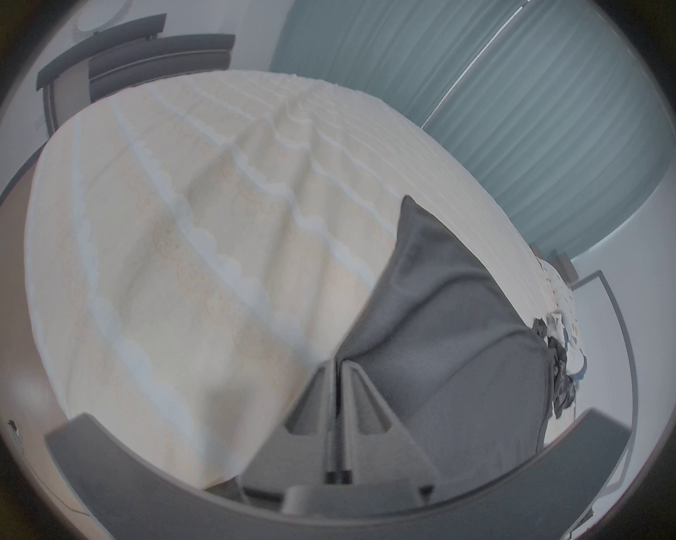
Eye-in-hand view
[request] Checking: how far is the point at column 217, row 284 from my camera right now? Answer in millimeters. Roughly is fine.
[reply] 98 mm
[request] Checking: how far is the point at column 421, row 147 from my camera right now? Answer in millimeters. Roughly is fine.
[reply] 522 mm
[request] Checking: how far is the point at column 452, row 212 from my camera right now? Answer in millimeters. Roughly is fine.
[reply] 321 mm
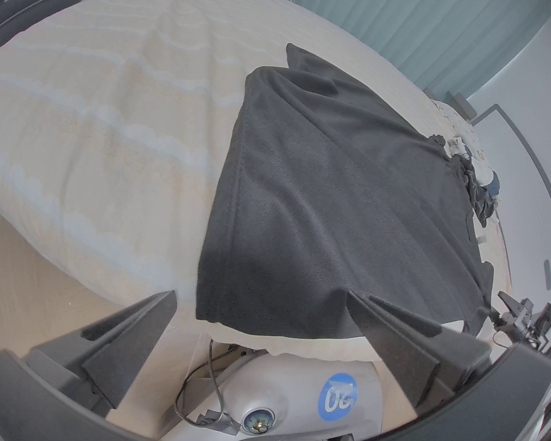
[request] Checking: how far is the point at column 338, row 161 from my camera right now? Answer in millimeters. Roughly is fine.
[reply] 170 mm
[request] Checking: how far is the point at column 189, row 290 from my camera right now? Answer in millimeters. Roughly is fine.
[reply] 98 mm
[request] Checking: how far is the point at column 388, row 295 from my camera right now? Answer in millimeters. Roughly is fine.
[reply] 143 mm
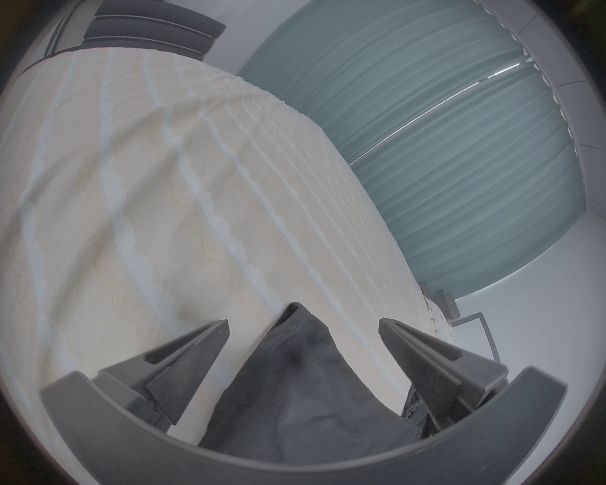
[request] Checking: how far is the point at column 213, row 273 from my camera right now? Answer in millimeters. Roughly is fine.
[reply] 121 mm
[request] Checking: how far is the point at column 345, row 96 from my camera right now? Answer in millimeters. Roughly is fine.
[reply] 1030 mm
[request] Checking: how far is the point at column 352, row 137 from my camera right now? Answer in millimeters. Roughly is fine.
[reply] 1157 mm
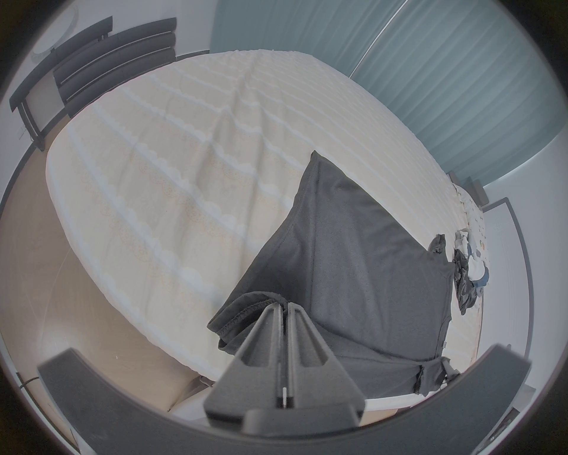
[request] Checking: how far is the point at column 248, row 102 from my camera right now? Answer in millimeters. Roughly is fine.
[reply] 268 mm
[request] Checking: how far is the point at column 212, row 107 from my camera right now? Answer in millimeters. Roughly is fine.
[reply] 234 mm
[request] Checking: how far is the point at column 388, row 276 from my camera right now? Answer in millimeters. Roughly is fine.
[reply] 233 mm
